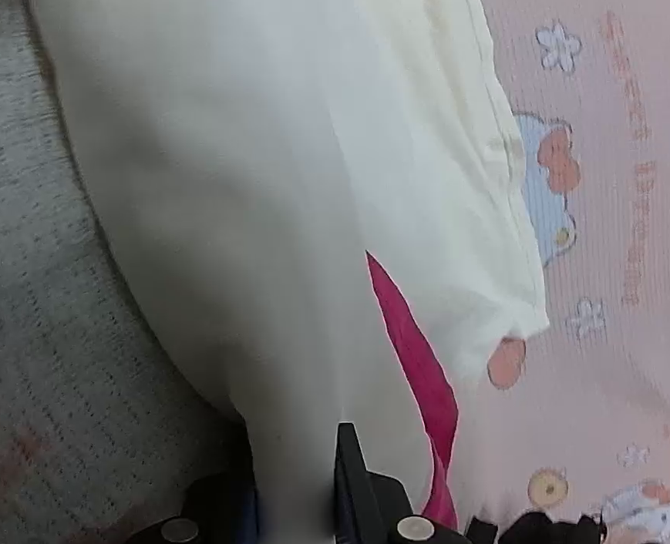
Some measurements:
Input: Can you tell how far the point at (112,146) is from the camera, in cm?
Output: Somewhere near 7.8 centimeters.
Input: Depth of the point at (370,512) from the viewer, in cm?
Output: It's about 7.7 centimeters away.
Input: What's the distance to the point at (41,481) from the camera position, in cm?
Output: It's roughly 6.3 centimeters from the lens.
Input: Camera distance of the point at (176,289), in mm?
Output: I'd say 86 millimeters.
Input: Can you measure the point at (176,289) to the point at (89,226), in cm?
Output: About 2.0 centimeters.
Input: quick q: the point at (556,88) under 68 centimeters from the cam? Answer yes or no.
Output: yes
